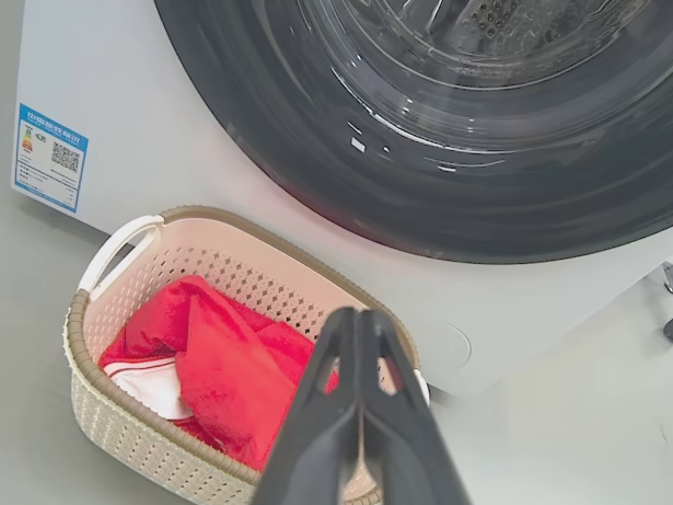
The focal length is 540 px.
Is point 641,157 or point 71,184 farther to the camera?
point 71,184

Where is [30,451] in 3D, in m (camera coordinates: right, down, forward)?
(-0.231, 0.151, 0.402)

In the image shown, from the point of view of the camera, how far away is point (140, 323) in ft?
1.506

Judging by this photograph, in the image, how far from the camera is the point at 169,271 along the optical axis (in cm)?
49.1

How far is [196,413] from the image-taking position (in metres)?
0.423

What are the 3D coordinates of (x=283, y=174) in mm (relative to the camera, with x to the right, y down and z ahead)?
(-42, -62, 436)

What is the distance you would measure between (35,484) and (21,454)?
0.025 meters

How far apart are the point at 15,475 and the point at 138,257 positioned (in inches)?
7.18

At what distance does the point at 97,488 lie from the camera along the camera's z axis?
41.5cm

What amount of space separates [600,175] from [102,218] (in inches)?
17.48

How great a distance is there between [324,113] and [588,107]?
0.190 metres

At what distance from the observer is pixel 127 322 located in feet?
1.489

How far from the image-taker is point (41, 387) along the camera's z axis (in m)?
0.429

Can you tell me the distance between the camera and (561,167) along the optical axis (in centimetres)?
38.9

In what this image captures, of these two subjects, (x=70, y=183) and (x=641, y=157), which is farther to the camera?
(x=70, y=183)

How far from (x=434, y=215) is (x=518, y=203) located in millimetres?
64

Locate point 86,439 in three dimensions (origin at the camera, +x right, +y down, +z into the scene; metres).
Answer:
(-0.200, 0.151, 0.428)

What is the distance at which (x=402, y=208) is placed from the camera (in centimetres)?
43.0

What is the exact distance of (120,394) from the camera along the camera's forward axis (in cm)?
36.0
